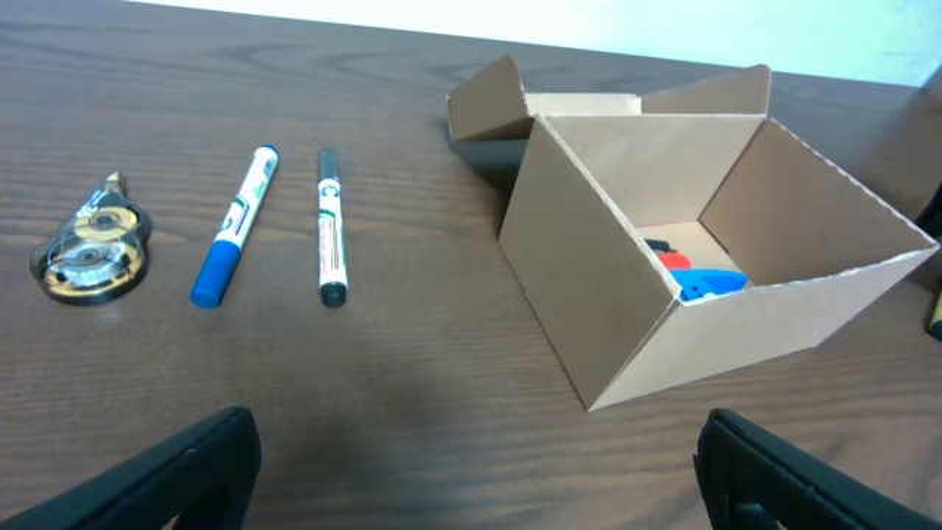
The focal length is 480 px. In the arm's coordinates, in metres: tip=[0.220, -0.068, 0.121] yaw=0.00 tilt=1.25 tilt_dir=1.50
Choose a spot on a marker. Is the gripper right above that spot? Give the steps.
Marker: pixel (224, 255)
Going straight down, the gripper lands: below the picture
Offset right in the picture ≈ -0.117 m
Offset up in the picture ≈ 0.149 m
Picture right, in the arm's axes = (cos(yaw), sin(yaw)) = (cos(0.00), sin(0.00)) = (1.000, 0.000)
Picture up, in the arm's axes = (-sin(yaw), cos(yaw)) = (0.000, 1.000)
Move = offset right × picture right + offset up × picture up = -0.117 × (1.000, 0.000) + 0.149 × (0.000, 1.000) = (-0.117, 0.149) m
Target = tip + move = (0.220, -0.068) + (-0.117, 0.149) = (0.103, 0.081) m
Length of the move = √((-0.117)² + 0.149²) = 0.189 m
Lined up (within 0.02 m)? 0.189 ≥ 0.02, so no
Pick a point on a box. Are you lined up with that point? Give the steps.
Box: pixel (668, 164)
Going straight down, the gripper lands: below the picture
Offset right in the picture ≈ 0.152 m
Offset up in the picture ≈ 0.243 m
Picture right, in the arm's axes = (cos(yaw), sin(yaw)) = (cos(0.00), sin(0.00)) = (1.000, 0.000)
Picture up, in the arm's axes = (-sin(yaw), cos(yaw)) = (0.000, 1.000)
Move = offset right × picture right + offset up × picture up = 0.152 × (1.000, 0.000) + 0.243 × (0.000, 1.000) = (0.152, 0.243) m
Target = tip + move = (0.220, -0.068) + (0.152, 0.243) = (0.372, 0.175) m
Length of the move = √(0.152² + 0.243²) = 0.287 m
Lined up (within 0.02 m)? 0.287 ≥ 0.02, so no
